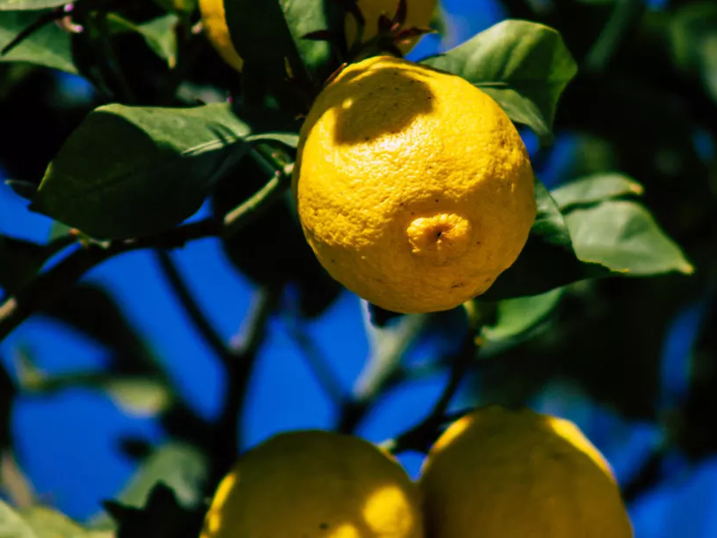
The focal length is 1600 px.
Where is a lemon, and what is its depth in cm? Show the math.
Pixel: (411, 186)
Opposite edges: (344, 69), (476, 295)
Size in pixels = √((476 − 344)² + (295 − 69)²) = 262 px
True size ≈ 6.8 cm
Distance from the camera = focal length × true size / size in pixels = 1600 × 6.8 / 262 = 41.5 cm
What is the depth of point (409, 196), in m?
0.410
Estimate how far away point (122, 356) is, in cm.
81.2
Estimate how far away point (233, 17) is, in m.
0.450
